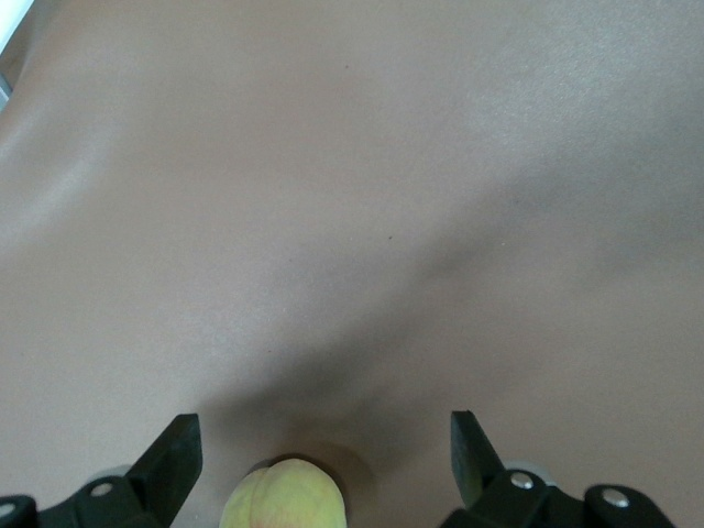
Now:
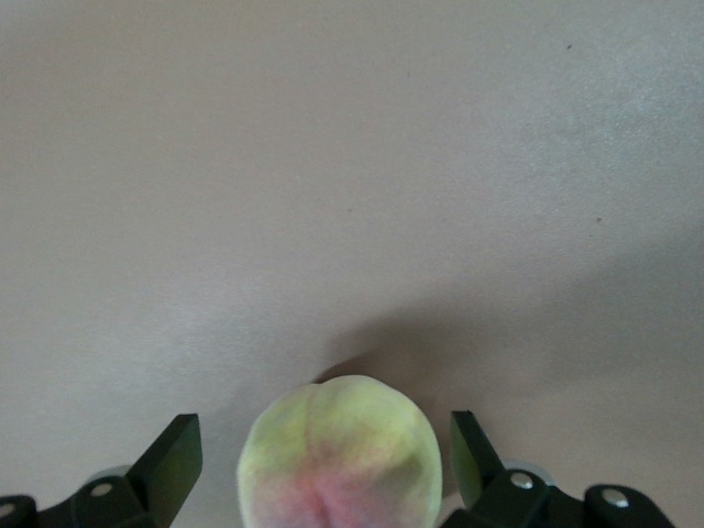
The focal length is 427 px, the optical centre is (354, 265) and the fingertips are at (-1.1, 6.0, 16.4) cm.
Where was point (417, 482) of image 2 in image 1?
out of view
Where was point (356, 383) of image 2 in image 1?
[284, 473]
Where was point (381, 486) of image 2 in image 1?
out of view
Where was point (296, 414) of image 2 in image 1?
[245, 502]
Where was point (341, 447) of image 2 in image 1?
[268, 525]
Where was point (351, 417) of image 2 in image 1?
[275, 504]
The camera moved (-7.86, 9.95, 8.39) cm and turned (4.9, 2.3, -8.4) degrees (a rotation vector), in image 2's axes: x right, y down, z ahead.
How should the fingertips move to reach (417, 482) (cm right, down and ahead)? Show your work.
Match in image 1: out of view, so can't triangulate
Depth ≈ 15.4 cm
Right of the camera = (x − centre x) × depth / focal length = (417 − 354) × 15.4 / 427 = 2.3 cm
Down from the camera = (y − centre y) × depth / focal length = (482 − 265) × 15.4 / 427 = 7.8 cm
Offset = (right, down, depth) − fingertips = (2.3, 7.8, 15.4) − (-1.1, 6.0, 16.4) = (3.4, 1.8, -1.0) cm
Between the fingers? no
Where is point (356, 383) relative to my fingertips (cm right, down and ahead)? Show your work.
Match in image 1: (284, 473)
Lens distortion: small
Corrected for the turn = (284, 473) rotated by (-4.9, -2.3, 8.4) degrees = (228, 508)
Shift in x = 228 − 356 = -128 px
Pixels from centre = 228 − 354 = -126 px
Depth = (focal length × move right − pixels from centre × move ahead) / shift = (427 × (-7.86) − (-126) × 8.39) / (-128) = (-3356.22 − (-1057.14)) / (-128) = -2299.08 / (-128) = 18.0 cm
Right of the camera = (x − centre x) × depth / focal length = (356 − 354) × 18.0 / 427 = 0.1 cm
Down from the camera = (y − centre y) × depth / focal length = (383 − 265) × 18.0 / 427 = 5.0 cm
Offset = (right, down, depth) − fingertips = (0.1, 5.0, 18.0) − (-1.1, 6.0, 16.4) = (1.2, -1.0, 1.6) cm
Between the fingers? no
